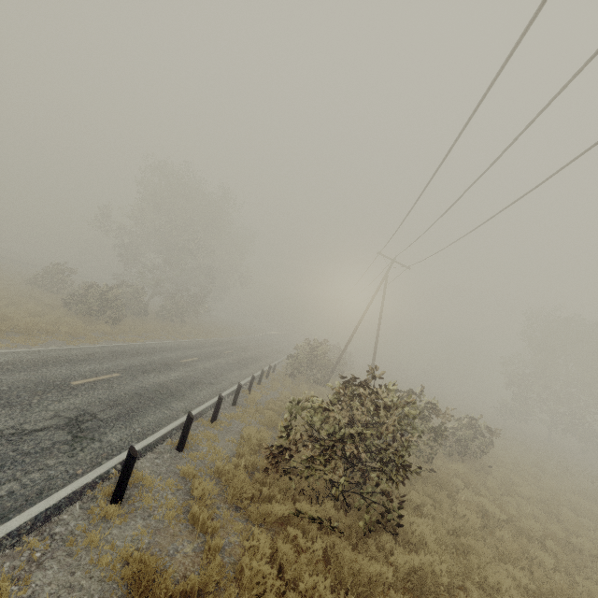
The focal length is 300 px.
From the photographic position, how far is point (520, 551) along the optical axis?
27.5 feet

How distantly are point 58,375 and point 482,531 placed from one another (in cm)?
1430

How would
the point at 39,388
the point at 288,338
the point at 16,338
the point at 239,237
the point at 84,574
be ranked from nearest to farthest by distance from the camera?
1. the point at 84,574
2. the point at 39,388
3. the point at 16,338
4. the point at 239,237
5. the point at 288,338

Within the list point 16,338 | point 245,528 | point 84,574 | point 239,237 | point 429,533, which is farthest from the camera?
point 239,237

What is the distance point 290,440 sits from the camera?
7.92 m

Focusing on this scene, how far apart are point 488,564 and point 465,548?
26.9 inches

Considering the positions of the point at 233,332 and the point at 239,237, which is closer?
the point at 233,332

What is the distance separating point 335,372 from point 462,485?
1817 centimetres

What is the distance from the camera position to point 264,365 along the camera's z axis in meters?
24.9

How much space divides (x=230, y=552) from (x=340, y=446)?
315cm

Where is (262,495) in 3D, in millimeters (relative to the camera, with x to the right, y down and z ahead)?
(-886, 4723, 7180)

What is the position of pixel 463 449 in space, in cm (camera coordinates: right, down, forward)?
(875, 801, 1587)

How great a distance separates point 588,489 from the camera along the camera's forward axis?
667 inches

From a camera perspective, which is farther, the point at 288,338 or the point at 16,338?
the point at 288,338

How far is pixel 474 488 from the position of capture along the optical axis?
39.5ft

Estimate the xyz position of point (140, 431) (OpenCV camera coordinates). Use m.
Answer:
(-4.40, 3.68, 8.31)

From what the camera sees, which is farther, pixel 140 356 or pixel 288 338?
pixel 288 338

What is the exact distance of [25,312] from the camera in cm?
1644

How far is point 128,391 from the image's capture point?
416 inches

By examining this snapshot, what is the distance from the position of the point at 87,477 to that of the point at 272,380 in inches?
597

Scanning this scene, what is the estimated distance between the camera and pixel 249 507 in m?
6.52

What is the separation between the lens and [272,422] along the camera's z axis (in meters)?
11.9
